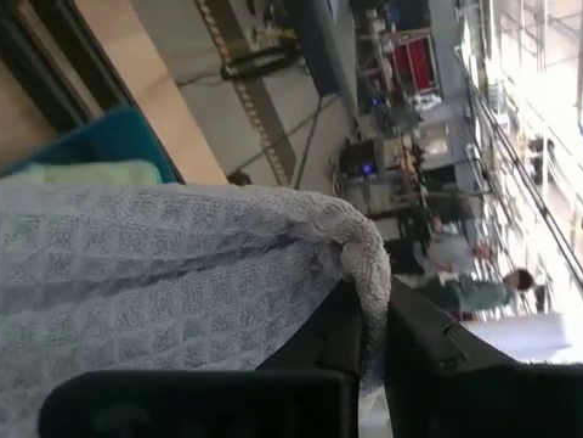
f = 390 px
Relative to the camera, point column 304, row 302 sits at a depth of 10 cm.
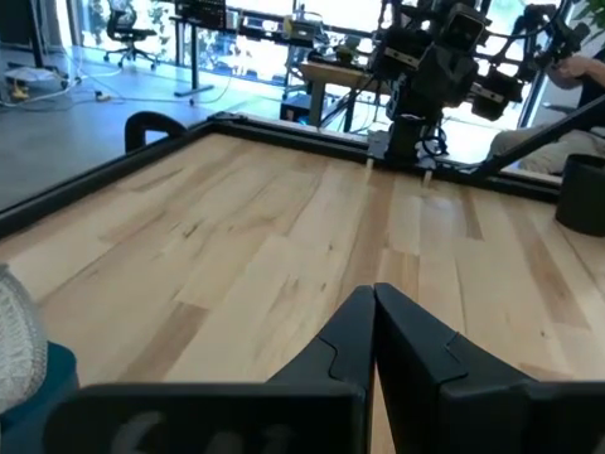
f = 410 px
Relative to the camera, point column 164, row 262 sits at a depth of 40 cm.
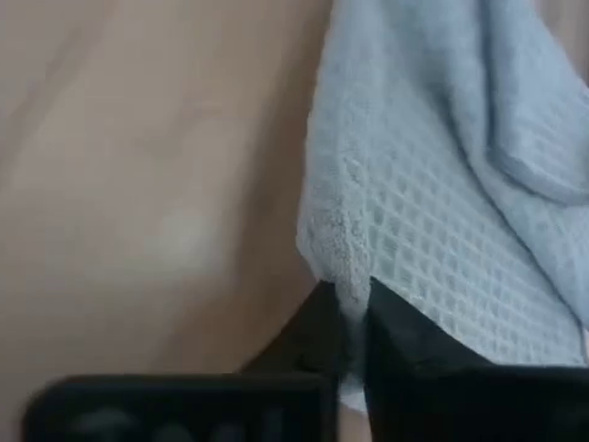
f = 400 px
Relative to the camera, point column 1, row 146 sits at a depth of 8 cm.
